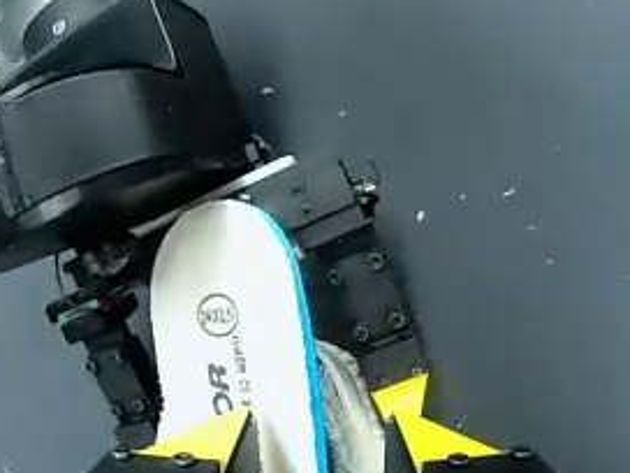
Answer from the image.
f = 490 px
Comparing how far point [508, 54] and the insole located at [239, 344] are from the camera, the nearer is the insole located at [239, 344].
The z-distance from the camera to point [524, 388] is 0.160 m.
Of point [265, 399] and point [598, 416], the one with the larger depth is point [598, 416].
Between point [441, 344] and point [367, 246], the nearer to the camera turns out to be point [367, 246].
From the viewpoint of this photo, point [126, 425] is 0.169 m away.
